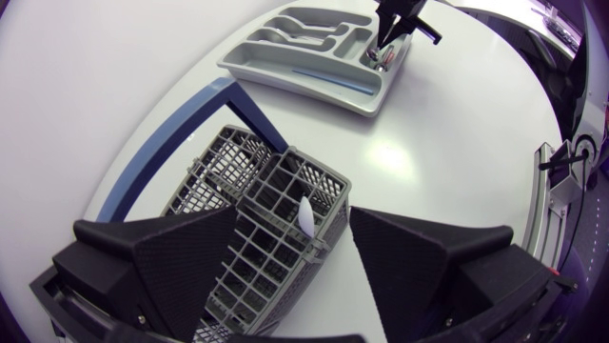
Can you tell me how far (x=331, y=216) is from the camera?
0.149m

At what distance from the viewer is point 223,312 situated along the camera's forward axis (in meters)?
0.136

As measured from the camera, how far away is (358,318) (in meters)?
0.192

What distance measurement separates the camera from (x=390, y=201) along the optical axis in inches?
9.96

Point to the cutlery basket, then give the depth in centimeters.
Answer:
(257,199), 16.9 centimeters

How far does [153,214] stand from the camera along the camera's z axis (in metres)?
0.343

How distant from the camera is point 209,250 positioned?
0.077 metres

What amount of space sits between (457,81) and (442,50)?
110 mm

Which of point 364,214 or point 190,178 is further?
point 190,178

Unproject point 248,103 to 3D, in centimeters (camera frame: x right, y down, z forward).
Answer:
(-2.9, -3.3, 13.0)

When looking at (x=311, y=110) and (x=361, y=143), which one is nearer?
(x=361, y=143)

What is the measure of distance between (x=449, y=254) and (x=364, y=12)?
25.86 inches

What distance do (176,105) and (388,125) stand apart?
50.3 centimetres

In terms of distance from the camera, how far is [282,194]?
165mm

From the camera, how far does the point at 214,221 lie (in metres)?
0.082

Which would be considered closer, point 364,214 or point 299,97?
point 364,214

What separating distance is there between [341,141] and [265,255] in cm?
21.2

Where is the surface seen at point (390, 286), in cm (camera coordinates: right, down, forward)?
(3.5, 4.8, 6.3)
